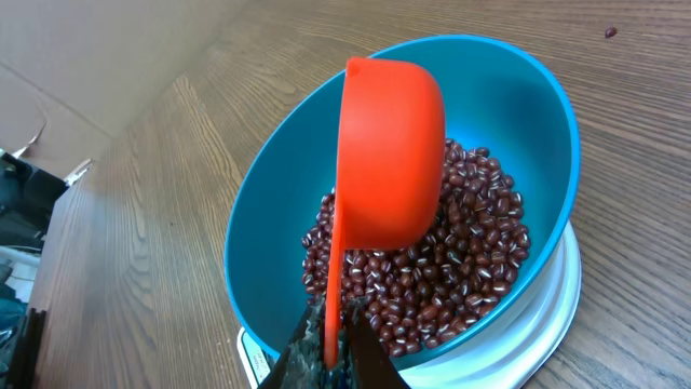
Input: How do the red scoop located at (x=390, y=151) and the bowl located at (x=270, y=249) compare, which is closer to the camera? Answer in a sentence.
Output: Of the red scoop located at (x=390, y=151) and the bowl located at (x=270, y=249), the one in front from the camera's view is the red scoop.
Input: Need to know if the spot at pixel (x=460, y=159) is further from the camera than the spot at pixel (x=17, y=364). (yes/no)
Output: no
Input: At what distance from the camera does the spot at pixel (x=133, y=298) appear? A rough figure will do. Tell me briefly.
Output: The depth of the spot at pixel (x=133, y=298) is 40 cm.
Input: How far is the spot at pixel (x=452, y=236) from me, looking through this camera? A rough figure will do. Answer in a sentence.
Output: In this image, the depth of the spot at pixel (x=452, y=236) is roughly 17 cm.
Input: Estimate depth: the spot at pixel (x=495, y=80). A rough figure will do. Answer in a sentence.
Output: In this image, the depth of the spot at pixel (x=495, y=80) is roughly 17 cm.
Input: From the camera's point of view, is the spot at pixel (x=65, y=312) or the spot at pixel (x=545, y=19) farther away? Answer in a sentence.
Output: Comparing the spot at pixel (x=545, y=19) with the spot at pixel (x=65, y=312), the object at greater depth is the spot at pixel (x=65, y=312).
